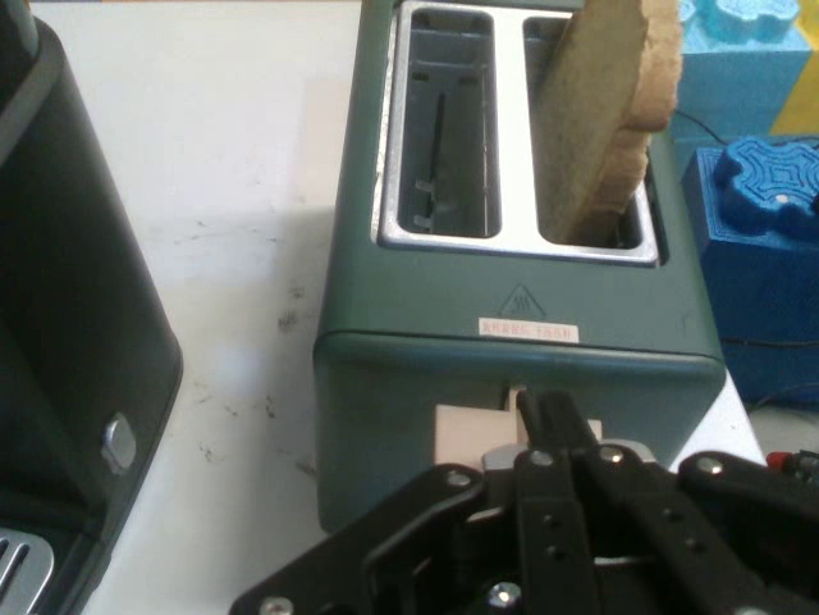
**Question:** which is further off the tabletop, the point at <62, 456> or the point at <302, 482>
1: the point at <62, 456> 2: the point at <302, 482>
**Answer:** 1

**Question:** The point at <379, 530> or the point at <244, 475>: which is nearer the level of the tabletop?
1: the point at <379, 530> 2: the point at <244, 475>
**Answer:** 2

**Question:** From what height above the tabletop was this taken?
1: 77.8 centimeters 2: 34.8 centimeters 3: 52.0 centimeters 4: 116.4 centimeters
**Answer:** 2

